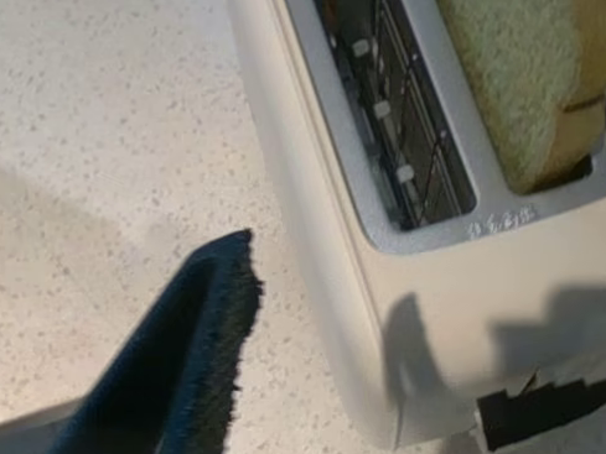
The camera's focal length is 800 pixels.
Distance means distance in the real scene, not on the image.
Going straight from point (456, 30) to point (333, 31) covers 4.7 cm.
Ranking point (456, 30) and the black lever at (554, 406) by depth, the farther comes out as point (456, 30).
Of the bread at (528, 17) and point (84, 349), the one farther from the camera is point (84, 349).
